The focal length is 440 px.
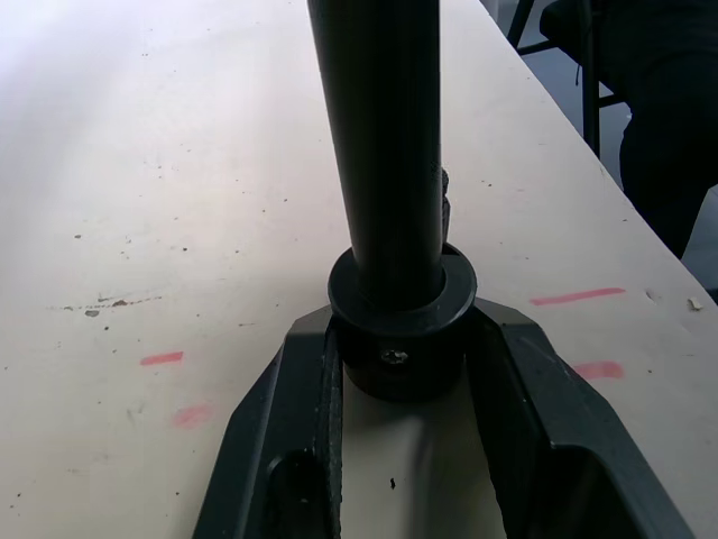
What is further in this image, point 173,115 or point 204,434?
point 173,115

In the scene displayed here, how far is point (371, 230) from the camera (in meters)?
0.071

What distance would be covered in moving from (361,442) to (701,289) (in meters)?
0.086

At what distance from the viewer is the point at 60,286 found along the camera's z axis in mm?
131

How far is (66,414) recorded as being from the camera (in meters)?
0.102

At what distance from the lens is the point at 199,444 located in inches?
3.66

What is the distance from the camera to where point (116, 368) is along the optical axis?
10.9 centimetres

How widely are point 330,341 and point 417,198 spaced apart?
3.0 centimetres

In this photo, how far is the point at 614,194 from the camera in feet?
0.409

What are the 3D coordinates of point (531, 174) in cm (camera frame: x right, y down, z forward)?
(5.3, -2.9, 13.4)

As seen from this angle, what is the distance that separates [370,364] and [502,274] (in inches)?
1.87

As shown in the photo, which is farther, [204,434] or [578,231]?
[578,231]

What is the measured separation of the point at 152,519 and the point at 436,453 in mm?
56

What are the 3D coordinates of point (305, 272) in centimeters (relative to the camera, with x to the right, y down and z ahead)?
(-1.4, 0.1, 12.1)

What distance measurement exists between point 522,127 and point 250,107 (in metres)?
0.108

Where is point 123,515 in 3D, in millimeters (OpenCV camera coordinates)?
(-45, 48, 85)

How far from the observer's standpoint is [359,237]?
0.241ft

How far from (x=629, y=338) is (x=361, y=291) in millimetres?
61

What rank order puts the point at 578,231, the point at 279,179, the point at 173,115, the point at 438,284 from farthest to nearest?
the point at 173,115 → the point at 279,179 → the point at 578,231 → the point at 438,284

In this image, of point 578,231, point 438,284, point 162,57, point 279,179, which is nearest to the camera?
point 438,284

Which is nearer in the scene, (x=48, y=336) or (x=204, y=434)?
(x=204, y=434)

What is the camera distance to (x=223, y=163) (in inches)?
6.33

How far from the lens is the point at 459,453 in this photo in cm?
8.6
